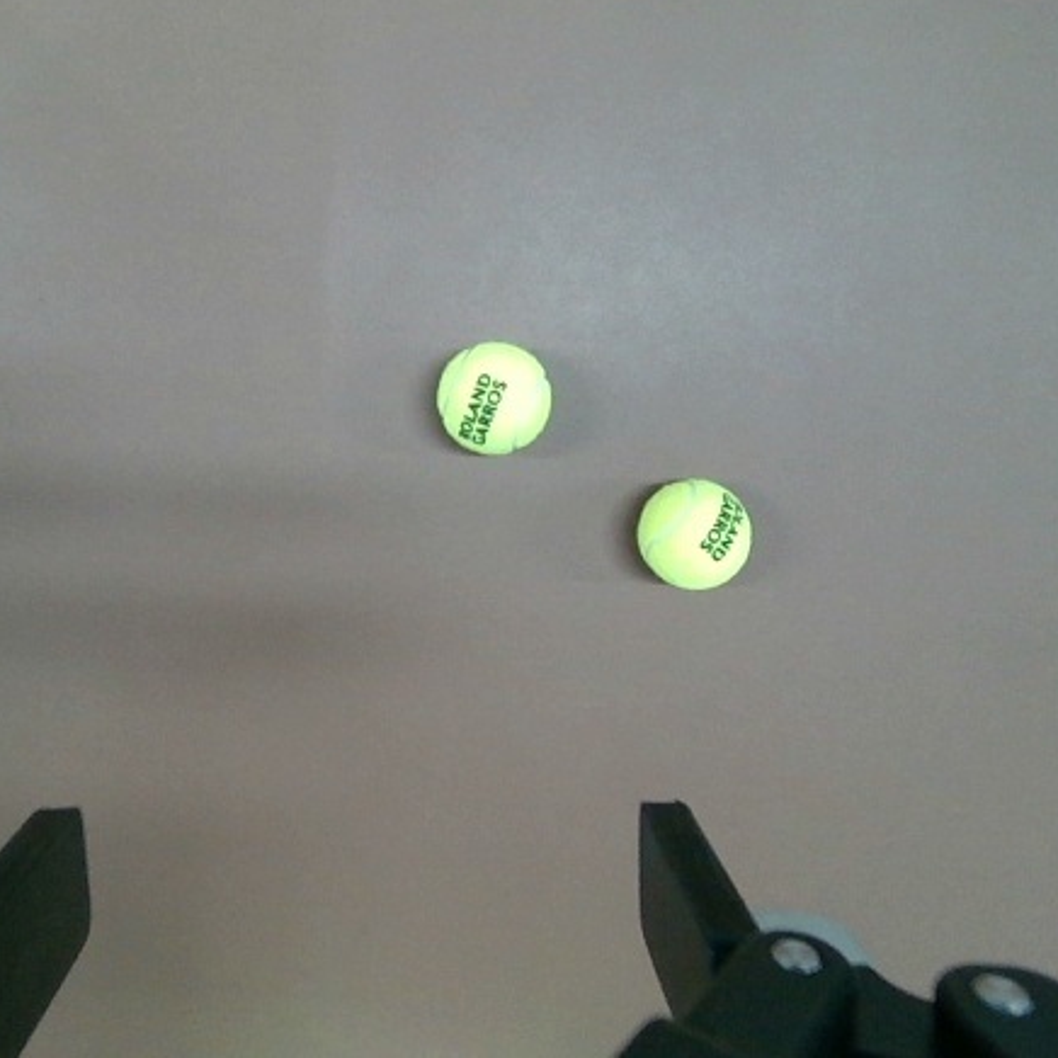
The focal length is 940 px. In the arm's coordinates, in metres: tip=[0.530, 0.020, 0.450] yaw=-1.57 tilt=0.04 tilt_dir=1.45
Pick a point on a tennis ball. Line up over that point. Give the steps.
Tennis ball: at (493, 391)
Going straight down, the gripper lands at: (431, 493)
Error right in the picture ≈ 0.039 m
Error up in the picture ≈ 0.067 m
Picture right, in the arm's axes = (cos(yaw), sin(yaw)) = (cos(-1.57), sin(-1.57)) = (0.001, -1.000)
Picture up, in the arm's axes = (-sin(yaw), cos(yaw)) = (1.000, 0.001)
Move = error right × picture right + error up × picture up = 0.039 × (0.001, -1.000) + 0.067 × (1.000, 0.001) = (0.067, -0.039) m
Goal = tip + move = (0.530, 0.020) + (0.067, -0.039) = (0.597, -0.019) m
Distance to move = √(0.067² + (-0.039)²) = 0.078 m
Lined up to begin with (within 0.02 m)? 0.078 ≥ 0.02, so no
